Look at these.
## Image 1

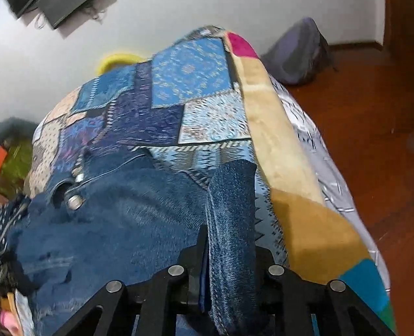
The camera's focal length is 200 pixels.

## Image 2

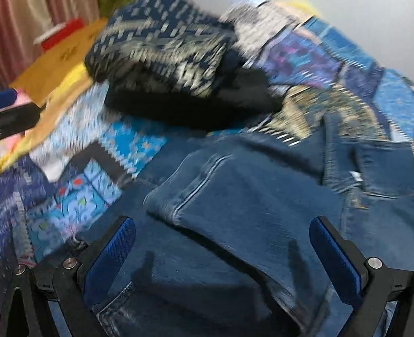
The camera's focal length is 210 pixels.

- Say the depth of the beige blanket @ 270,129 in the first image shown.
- approx. 13.9 inches
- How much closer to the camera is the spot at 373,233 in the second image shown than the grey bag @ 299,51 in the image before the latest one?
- 29.4 inches
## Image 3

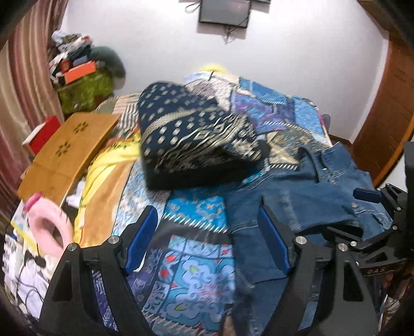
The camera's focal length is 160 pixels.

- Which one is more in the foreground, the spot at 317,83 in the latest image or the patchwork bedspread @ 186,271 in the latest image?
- the patchwork bedspread @ 186,271 in the latest image
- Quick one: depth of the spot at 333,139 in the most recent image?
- approx. 65.8 inches
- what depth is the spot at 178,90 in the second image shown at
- approx. 9.6 inches
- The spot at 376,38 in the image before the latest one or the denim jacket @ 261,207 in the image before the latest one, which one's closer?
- the denim jacket @ 261,207 in the image before the latest one
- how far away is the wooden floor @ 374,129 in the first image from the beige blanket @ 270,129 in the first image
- approx. 32.5 inches
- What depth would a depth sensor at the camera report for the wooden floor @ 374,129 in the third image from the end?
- approx. 29.0 inches
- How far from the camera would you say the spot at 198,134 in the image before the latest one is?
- approx. 12.5 inches
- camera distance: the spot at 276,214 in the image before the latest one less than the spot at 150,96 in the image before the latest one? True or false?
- true
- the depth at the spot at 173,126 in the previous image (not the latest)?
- approx. 13.2 inches
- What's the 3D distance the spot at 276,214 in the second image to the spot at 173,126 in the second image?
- approx. 9.1 inches
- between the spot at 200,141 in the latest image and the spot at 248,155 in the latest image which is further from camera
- the spot at 248,155 in the latest image
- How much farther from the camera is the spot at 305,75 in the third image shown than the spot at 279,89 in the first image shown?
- 26.8 inches
